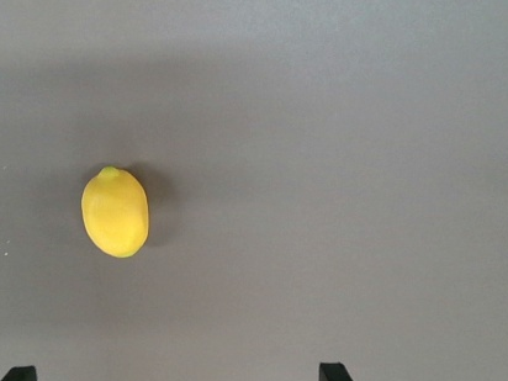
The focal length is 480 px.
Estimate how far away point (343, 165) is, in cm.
47.4
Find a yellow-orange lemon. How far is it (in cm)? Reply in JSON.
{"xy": [116, 212], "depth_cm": 43.8}
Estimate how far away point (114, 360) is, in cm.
56.3
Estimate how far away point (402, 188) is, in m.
0.48
